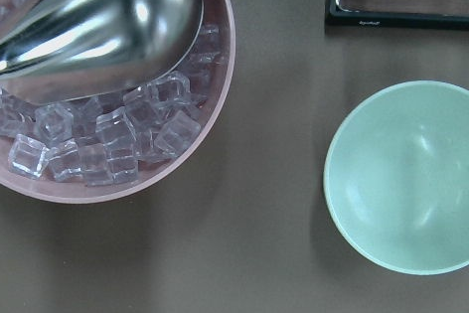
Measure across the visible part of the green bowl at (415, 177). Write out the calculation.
Real size ≈ 13.6 cm
Opposite edges: (411, 81), (411, 273)
Size in the image = 273 - 81 = 192 px
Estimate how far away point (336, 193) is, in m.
0.347
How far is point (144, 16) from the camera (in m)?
0.276
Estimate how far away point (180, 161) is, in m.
0.291
